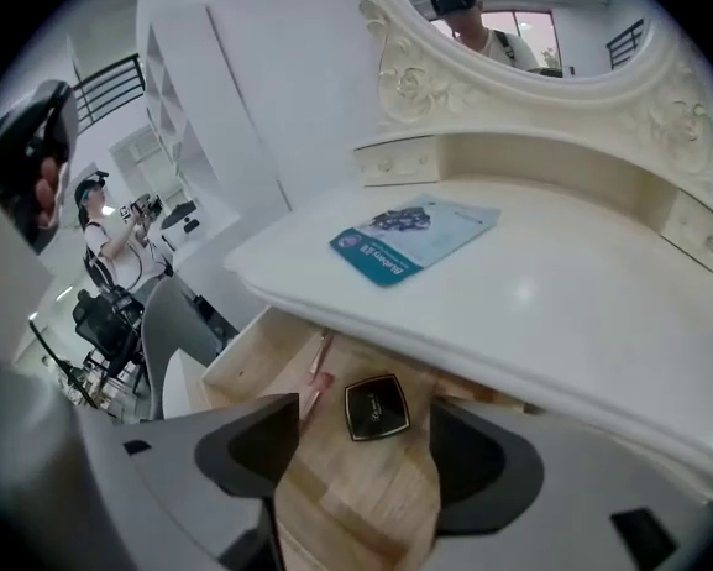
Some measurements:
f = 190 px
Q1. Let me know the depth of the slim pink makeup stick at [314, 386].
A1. Its depth is about 8.9in.

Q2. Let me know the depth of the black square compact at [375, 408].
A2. Its depth is about 6.7in.

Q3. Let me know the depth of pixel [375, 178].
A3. Its depth is about 13.7in.

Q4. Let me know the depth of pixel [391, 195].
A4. Its depth is about 11.3in.

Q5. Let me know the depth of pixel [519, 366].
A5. Its depth is about 2.5in.

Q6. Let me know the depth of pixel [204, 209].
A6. Its depth is about 41.4in.

